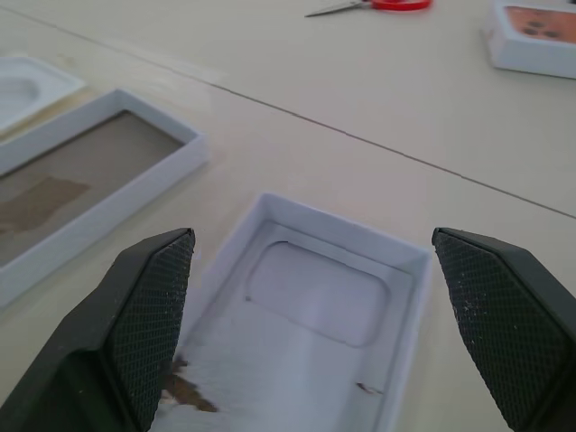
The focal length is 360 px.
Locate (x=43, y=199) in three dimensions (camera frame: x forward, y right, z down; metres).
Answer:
(0.220, -0.154, -0.011)

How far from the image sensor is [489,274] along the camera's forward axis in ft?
0.250

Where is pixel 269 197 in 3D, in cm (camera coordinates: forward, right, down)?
(20.3, -1.1, -1.1)

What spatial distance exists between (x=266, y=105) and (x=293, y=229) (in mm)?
137

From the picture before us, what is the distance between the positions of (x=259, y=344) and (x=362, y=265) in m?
0.069

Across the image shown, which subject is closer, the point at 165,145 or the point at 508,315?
the point at 508,315

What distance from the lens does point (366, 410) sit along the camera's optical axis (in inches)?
5.76

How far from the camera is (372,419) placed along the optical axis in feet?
0.471

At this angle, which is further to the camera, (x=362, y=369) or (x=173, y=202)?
(x=173, y=202)

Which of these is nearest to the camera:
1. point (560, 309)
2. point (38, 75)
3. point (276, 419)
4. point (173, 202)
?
point (560, 309)

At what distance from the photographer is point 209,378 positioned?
0.154 m

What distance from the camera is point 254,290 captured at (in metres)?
0.184

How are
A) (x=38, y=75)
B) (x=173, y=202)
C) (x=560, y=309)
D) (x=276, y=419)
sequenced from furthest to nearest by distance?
(x=38, y=75), (x=173, y=202), (x=276, y=419), (x=560, y=309)

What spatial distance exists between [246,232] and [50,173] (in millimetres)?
145

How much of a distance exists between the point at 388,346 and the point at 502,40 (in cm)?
31.7

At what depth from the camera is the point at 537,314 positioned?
63 millimetres

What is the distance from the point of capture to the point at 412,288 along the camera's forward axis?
0.604 ft

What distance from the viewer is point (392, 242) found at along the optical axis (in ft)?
0.612

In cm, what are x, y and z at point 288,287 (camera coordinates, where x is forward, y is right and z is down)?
(18.5, 0.0, 3.7)

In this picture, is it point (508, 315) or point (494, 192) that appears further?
point (494, 192)

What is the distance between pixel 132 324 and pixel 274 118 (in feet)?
0.793

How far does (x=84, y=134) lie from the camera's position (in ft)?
0.851
